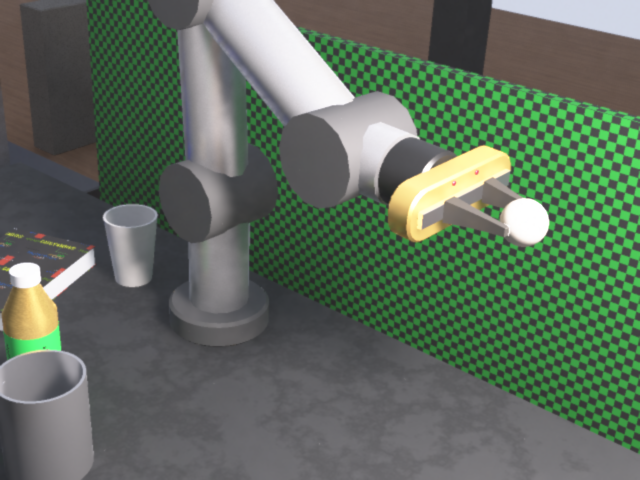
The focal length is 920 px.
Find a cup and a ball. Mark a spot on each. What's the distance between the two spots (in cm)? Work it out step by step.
Cup: pixel (131, 242), depth ≈ 123.2 cm
Ball: pixel (525, 222), depth ≈ 80.1 cm
Gap in the image plane ≈ 43.1 cm
Depth gap = 123.2 − 80.1 = 43.1 cm
Total distance = √(gap in the image plane² + depth gap²) = √(43.1² + 43.1²) = 61.0 cm
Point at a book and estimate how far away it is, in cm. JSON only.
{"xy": [50, 258], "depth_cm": 127.2}
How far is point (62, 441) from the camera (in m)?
0.896
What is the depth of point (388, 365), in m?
1.135
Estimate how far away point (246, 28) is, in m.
0.956
